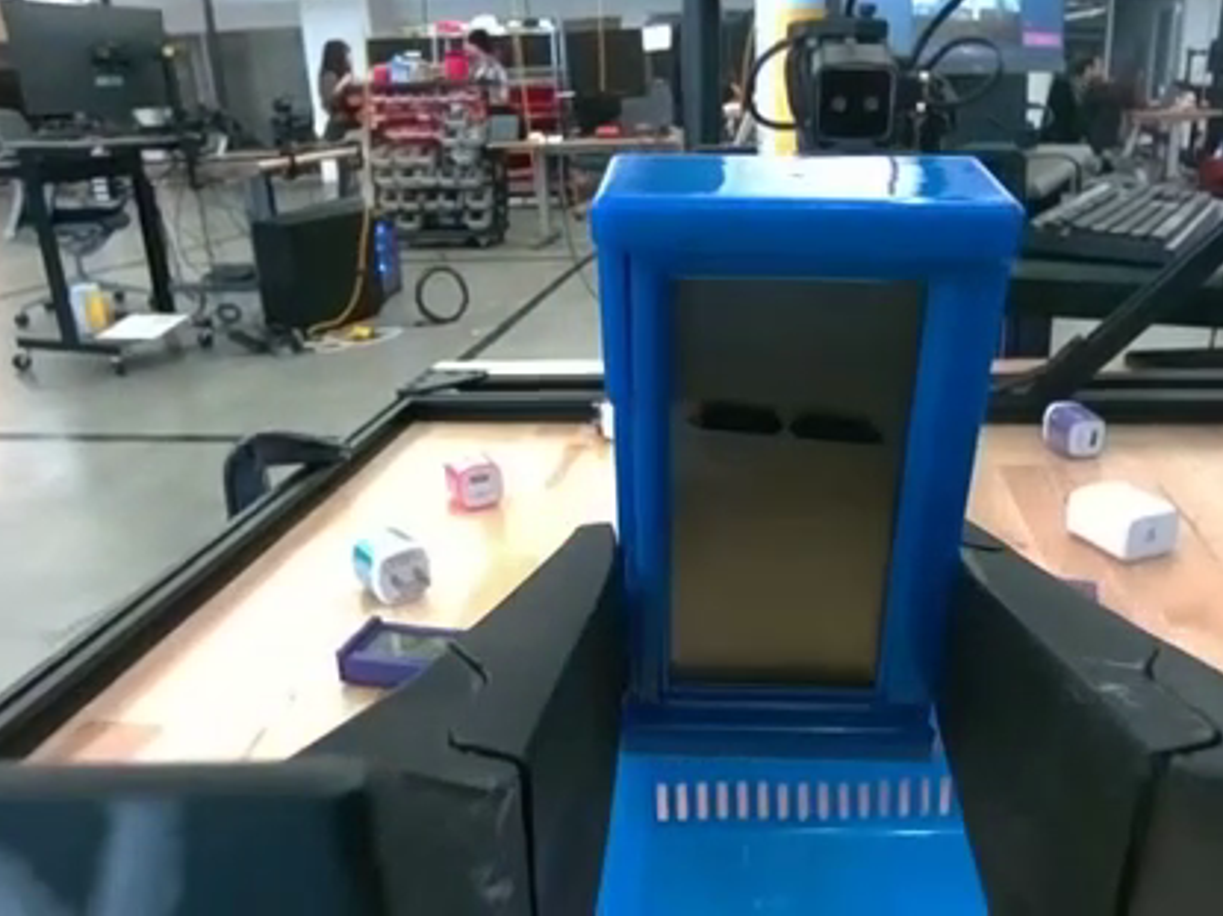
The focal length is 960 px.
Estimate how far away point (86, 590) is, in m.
2.207
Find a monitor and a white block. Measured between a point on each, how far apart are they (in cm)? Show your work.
Monitor: pixel (81, 48), depth: about 331.8 cm
White block: pixel (1124, 519), depth: about 51.5 cm
Difference in the image plane: about 269.9 cm
Depth difference = 331.8 - 51.5 = 280.3 cm
Straight-line distance = sqrt(difference in the image plane^2 + depth difference^2) = sqrt(269.9^2 + 280.3^2) = 389.1 cm
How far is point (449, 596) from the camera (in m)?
0.511
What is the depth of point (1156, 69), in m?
4.621
